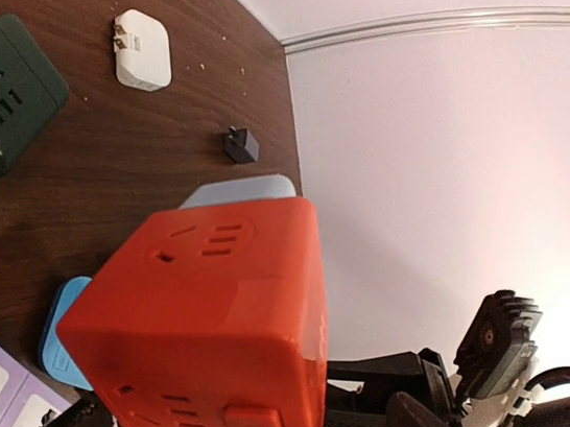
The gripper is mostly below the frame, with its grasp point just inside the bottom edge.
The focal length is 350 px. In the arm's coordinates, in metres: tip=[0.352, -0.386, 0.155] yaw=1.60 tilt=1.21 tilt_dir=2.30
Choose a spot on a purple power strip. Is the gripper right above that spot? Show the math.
Purple power strip: pixel (14, 385)
Spot straight below the gripper: (248, 415)
Gap right in the image ≈ -0.012 m
Gap up in the image ≈ -0.011 m (measured in the arm's xy plane; from this camera angle, the point appears above the landing spot)
Image right, in the arm's axes = (cos(yaw), sin(yaw)) = (cos(1.60), sin(1.60)) = (-0.029, 1.000)
Image up, in the arm's axes = (-sin(yaw), cos(yaw)) = (-1.000, -0.029)
Move = gap right * image right + gap up * image up = -0.012 * (-0.029, 1.000) + (-0.011) * (-1.000, -0.029) = (0.011, -0.012) m
Target = tip + move = (0.352, -0.386) + (0.011, -0.012) = (0.363, -0.398) m
Distance to move = sqrt(0.011^2 + (-0.012)^2) = 0.016 m
Lined up (within 0.02 m)? 0.016 < 0.02, so yes
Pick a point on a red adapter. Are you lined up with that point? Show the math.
Red adapter: pixel (195, 333)
Spot straight below the gripper: (248, 415)
Gap right in the image ≈ -0.038 m
Gap up in the image ≈ 0.027 m
Image right, in the arm's axes = (cos(yaw), sin(yaw)) = (cos(1.60), sin(1.60)) = (-0.029, 1.000)
Image up, in the arm's axes = (-sin(yaw), cos(yaw)) = (-1.000, -0.029)
Move = gap right * image right + gap up * image up = -0.038 * (-0.029, 1.000) + 0.027 * (-1.000, -0.029) = (-0.026, -0.039) m
Target = tip + move = (0.352, -0.386) + (-0.026, -0.039) = (0.326, -0.425) m
Distance to move = sqrt((-0.026)^2 + (-0.039)^2) = 0.047 m
Lined up (within 0.02 m)? 0.047 >= 0.02, so no
